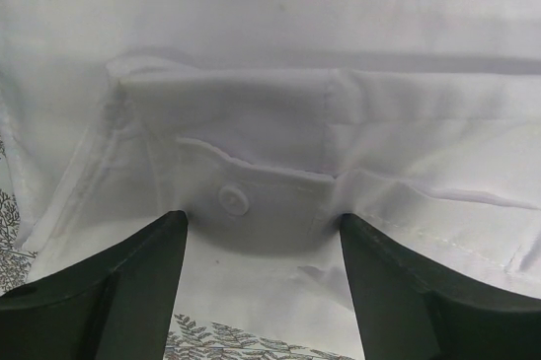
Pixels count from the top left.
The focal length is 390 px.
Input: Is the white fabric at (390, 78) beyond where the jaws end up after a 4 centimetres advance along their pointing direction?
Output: No
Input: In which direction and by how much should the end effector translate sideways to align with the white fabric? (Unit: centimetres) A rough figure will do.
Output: Right: 4 centimetres
